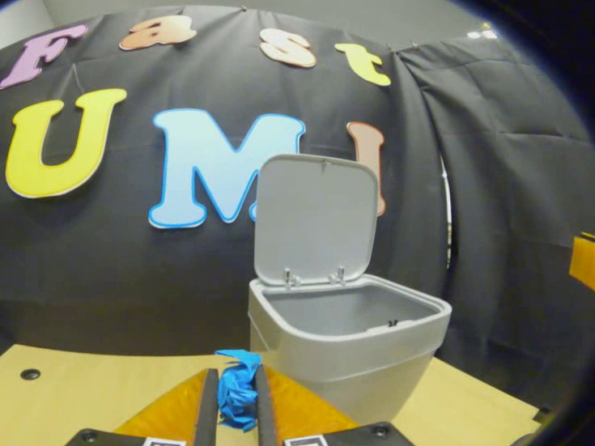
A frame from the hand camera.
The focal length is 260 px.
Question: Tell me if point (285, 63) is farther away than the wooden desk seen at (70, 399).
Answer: yes

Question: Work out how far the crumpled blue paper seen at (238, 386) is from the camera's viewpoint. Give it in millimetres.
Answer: 108mm

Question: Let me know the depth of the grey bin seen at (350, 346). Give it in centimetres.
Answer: 18cm

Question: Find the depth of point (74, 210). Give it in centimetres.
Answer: 45cm

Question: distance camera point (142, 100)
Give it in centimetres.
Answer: 53cm

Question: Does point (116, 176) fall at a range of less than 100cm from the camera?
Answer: yes

